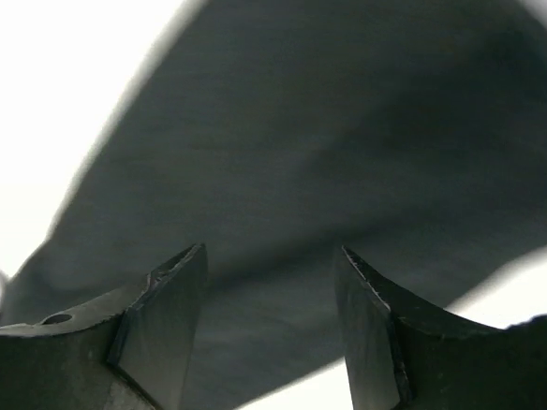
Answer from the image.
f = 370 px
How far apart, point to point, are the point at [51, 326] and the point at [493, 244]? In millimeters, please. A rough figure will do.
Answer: 212
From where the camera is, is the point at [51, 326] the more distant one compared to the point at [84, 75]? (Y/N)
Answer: N
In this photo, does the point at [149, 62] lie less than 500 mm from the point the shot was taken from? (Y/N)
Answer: Y
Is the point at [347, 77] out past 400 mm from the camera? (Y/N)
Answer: N
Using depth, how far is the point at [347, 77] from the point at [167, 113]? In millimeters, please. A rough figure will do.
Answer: 103
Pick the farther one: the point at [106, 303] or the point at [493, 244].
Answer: point at [493, 244]
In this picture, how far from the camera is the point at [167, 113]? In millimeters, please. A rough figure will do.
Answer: 212
